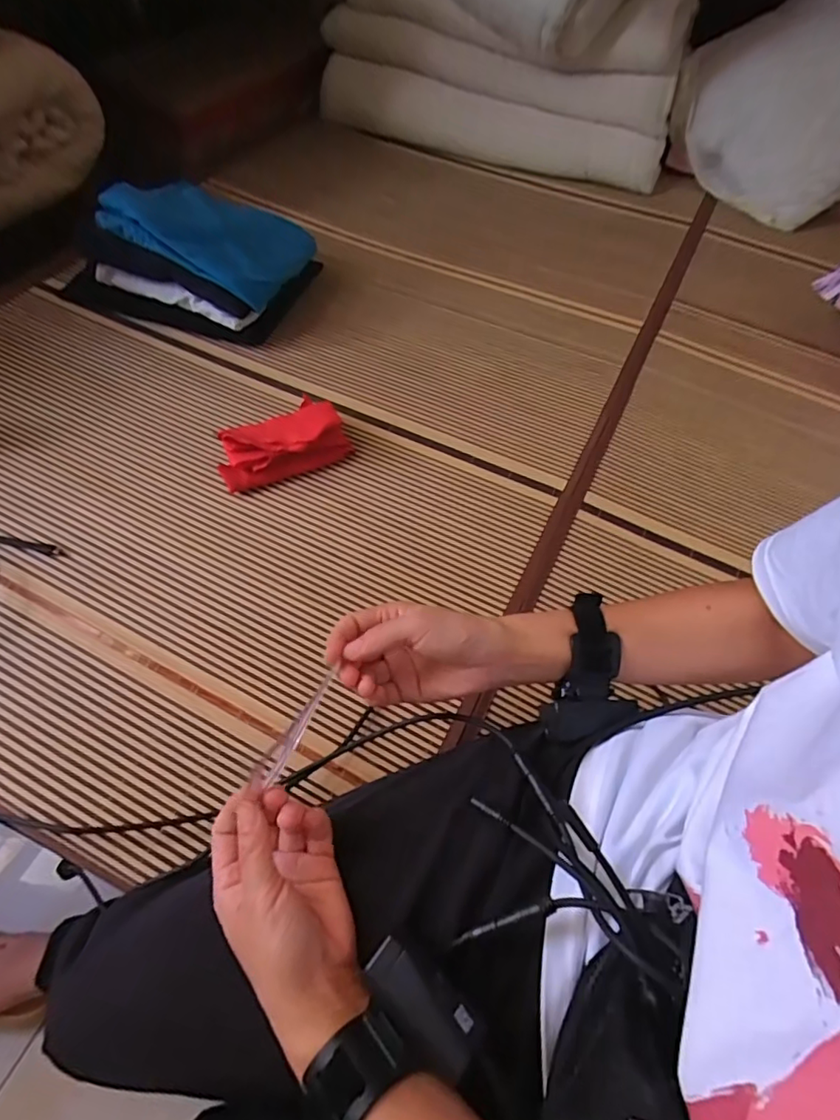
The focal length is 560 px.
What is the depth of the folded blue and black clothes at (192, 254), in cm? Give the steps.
Edges: (83, 231), (307, 286)
Actual size ≈ 34.4 cm
Size in the image = √((307 − 83)² + (286 − 231)²) = 231 px
Distance from the camera = focal length × actual size / size in the image = 560 × 34.4 / 231 = 83.4 cm
